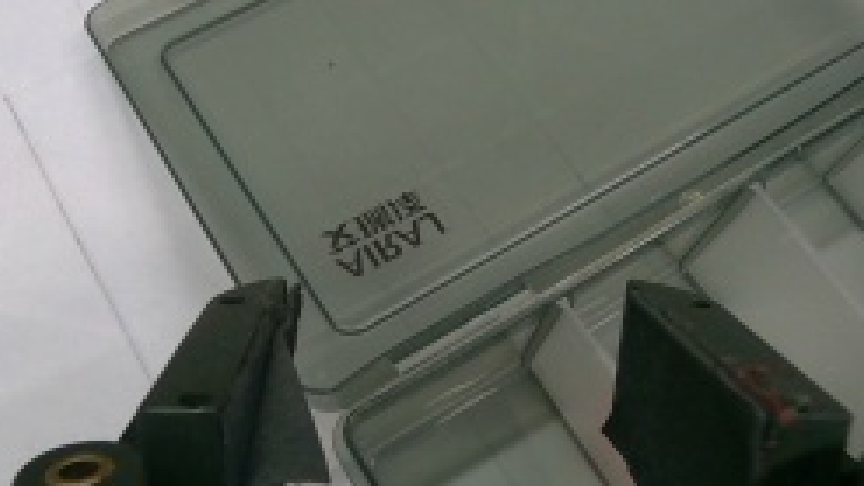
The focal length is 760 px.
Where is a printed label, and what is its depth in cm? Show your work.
Position in the image: (393, 225)
Opposite edges: (336, 257), (427, 212)
Span in the image = √((427 − 336)² + (257 − 212)²) = 102 px
Real span ≈ 2.4 cm
Depth = focal length × real span ÷ span in the image = 760 × 2.4 ÷ 102 = 17.9 cm
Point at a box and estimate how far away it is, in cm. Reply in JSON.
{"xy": [519, 96], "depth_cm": 21.0}
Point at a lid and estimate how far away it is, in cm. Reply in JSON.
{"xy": [438, 75], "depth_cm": 21.3}
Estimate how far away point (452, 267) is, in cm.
17.1
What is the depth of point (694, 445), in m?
0.082
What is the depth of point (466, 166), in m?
0.203
